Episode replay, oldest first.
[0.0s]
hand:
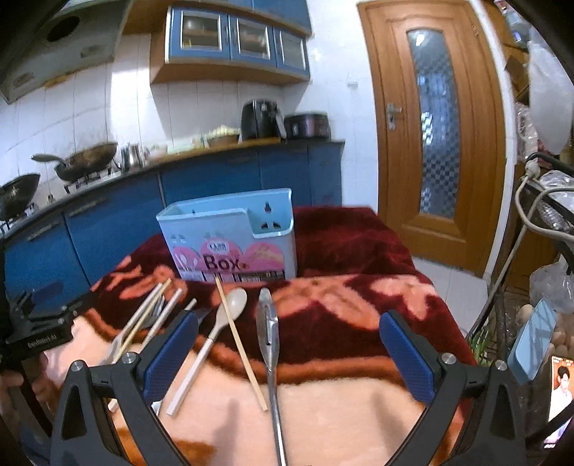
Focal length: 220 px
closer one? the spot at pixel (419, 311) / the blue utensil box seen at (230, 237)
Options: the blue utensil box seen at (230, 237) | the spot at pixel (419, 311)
the spot at pixel (419, 311)
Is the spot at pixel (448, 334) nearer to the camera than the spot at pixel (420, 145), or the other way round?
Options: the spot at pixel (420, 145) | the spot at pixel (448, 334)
the spot at pixel (448, 334)
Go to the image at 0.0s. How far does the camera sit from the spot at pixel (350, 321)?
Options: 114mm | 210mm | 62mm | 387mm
210mm
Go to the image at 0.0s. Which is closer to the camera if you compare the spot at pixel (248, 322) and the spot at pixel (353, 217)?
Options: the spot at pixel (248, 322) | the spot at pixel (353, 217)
the spot at pixel (248, 322)
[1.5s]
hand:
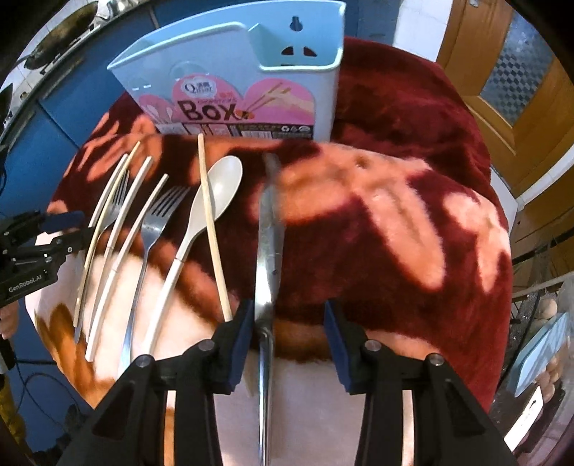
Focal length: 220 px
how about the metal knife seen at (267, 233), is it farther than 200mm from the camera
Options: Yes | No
No
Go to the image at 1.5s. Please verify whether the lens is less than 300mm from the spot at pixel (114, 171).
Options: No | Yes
Yes
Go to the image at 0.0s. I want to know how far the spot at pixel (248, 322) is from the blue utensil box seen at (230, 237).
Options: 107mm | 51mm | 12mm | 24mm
107mm
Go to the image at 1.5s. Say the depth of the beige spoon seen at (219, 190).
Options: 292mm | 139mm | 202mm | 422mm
139mm
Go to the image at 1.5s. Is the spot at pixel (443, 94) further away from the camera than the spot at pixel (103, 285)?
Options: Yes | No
Yes
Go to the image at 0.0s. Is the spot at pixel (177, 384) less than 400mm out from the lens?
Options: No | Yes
Yes
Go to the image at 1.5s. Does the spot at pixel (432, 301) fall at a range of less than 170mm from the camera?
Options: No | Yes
Yes
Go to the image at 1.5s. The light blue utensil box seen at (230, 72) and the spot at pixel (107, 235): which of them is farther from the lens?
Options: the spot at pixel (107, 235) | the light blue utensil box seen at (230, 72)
the spot at pixel (107, 235)
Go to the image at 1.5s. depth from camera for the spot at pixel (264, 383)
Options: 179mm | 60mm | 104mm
104mm
